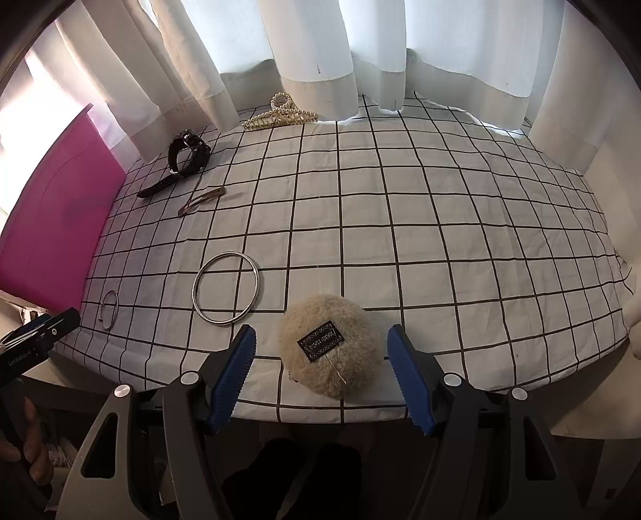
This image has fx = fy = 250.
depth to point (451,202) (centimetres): 22.2
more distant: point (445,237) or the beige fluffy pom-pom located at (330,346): point (445,237)
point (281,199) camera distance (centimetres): 25.0
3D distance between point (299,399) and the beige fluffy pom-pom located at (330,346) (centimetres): 5.9
